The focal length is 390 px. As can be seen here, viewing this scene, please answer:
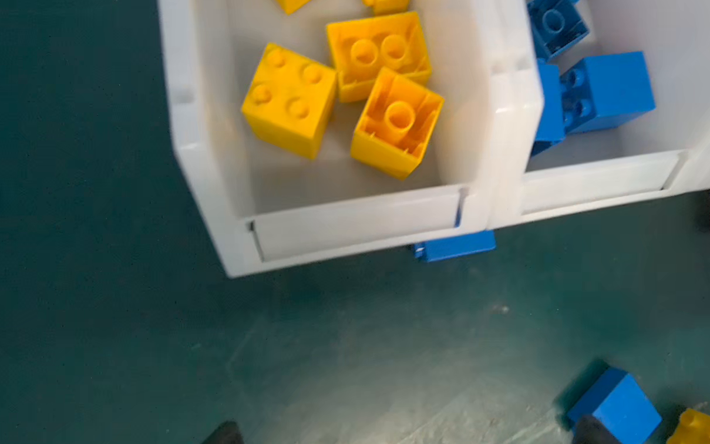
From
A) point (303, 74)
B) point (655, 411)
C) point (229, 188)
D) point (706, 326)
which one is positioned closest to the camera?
point (229, 188)

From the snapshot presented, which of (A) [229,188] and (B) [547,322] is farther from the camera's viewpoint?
(B) [547,322]

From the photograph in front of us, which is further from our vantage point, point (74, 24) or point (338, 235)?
point (74, 24)

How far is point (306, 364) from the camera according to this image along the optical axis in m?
0.206

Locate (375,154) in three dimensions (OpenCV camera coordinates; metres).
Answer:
(0.011, -0.030, 0.188)

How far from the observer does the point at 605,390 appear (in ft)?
0.666

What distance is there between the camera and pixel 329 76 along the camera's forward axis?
0.177 meters

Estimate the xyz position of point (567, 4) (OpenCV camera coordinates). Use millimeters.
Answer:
(121, -116, 204)

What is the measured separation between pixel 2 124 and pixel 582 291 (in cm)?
30.8

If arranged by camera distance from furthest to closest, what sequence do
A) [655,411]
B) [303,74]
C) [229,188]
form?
[655,411] > [303,74] > [229,188]

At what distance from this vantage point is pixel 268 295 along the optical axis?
0.682 ft

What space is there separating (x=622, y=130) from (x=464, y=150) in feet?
0.405

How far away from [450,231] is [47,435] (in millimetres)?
198

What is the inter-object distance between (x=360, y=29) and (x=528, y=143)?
103 mm

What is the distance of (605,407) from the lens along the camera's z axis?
0.199 m

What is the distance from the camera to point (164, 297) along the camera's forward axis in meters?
0.205

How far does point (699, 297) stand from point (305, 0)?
0.942 feet

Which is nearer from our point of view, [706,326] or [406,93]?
[406,93]

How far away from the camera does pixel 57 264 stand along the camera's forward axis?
20.4 centimetres

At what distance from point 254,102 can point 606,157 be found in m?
0.201

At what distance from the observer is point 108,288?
20.4cm

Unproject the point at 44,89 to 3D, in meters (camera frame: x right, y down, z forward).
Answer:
(-0.147, -0.061, 0.210)

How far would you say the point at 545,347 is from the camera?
214 mm
